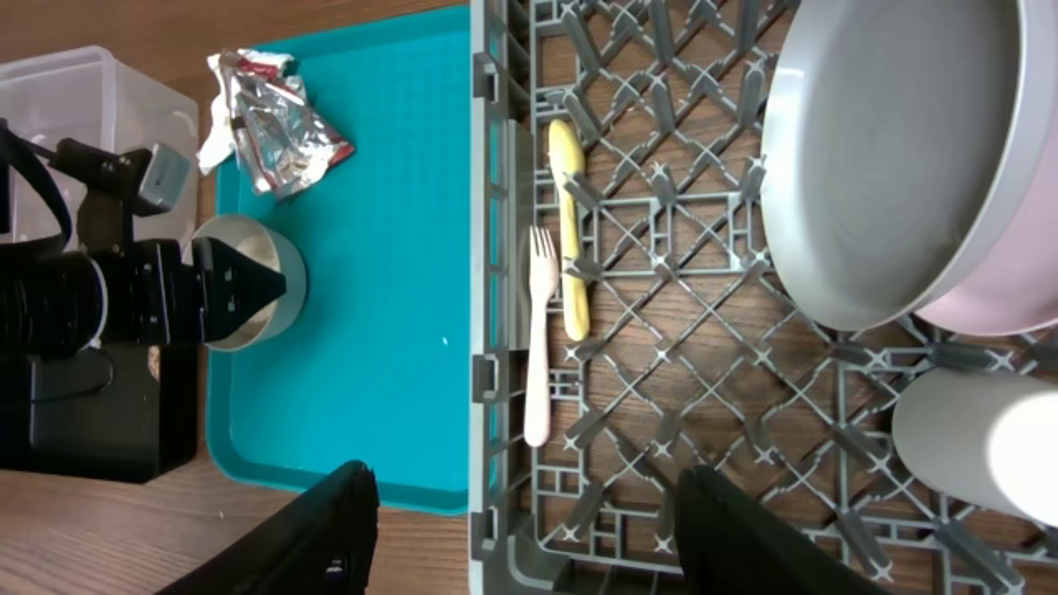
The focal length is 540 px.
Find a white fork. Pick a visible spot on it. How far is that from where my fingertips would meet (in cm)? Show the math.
Where the fingertips would meet: pixel (523, 491), depth ≈ 9.5 cm
White fork: pixel (546, 257), depth ≈ 38.4 cm
Forward = object depth − fingertip depth = 38.4 − 9.5 = 28.9 cm
Right of the fingertips ≈ 1.6 cm
Down from the fingertips ≈ -6.2 cm
Distance = √(forward² + right² + down²) = √(28.9² + 1.6² + (-6.2)²) = 29.6 cm
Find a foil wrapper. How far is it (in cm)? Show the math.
Pixel: (291, 146)
Opposite edges: (234, 144), (302, 91)
Size in the image = √((302 − 234)² + (144 − 91)²) = 86 px
True size ≈ 7.5 cm
Distance = focal length × true size ÷ size in the image = 540 × 7.5 ÷ 86 = 47.1 cm
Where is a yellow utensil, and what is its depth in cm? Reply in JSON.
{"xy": [564, 142], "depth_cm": 37.8}
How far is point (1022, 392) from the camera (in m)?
0.234
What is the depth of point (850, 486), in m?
0.336
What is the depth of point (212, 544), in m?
0.520
